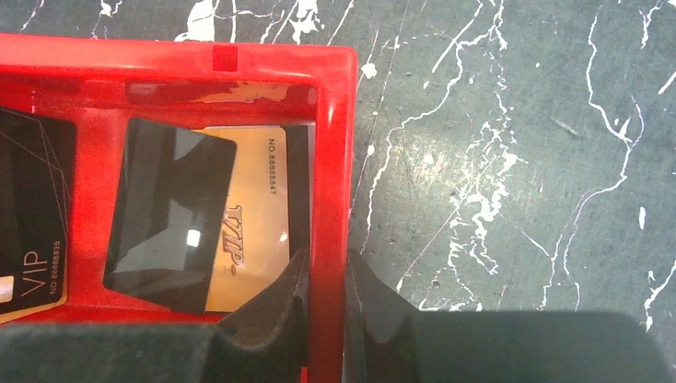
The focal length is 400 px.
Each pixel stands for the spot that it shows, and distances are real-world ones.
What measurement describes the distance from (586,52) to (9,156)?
9.71 inches

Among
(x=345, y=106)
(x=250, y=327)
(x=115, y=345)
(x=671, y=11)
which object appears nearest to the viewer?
(x=115, y=345)

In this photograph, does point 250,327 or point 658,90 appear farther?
point 658,90

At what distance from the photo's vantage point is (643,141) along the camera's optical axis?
182 millimetres

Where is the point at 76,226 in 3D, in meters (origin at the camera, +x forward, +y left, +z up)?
(0.189, 0.126, -0.017)

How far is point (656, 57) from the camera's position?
17.9 cm

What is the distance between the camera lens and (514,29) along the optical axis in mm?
181

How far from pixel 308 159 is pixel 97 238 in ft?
0.36

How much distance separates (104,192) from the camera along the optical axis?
187 mm

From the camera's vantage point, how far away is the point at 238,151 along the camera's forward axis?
0.586ft

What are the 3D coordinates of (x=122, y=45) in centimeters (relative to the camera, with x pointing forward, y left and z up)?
(10.8, 5.9, 4.0)

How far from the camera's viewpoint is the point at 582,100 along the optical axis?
0.18m

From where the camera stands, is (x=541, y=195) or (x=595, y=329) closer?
(x=595, y=329)

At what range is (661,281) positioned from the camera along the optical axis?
0.611 feet

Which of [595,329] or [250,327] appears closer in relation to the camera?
[595,329]

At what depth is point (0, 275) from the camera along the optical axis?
6.18 inches

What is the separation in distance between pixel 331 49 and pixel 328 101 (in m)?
0.01

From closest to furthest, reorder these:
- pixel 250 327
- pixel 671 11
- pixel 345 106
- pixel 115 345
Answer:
1. pixel 115 345
2. pixel 250 327
3. pixel 345 106
4. pixel 671 11

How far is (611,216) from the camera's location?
185 mm

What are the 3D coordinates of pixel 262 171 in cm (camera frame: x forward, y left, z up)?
(17.9, 3.4, 0.9)

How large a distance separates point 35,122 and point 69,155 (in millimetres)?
22

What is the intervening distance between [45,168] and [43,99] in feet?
0.10

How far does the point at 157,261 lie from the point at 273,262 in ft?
0.18
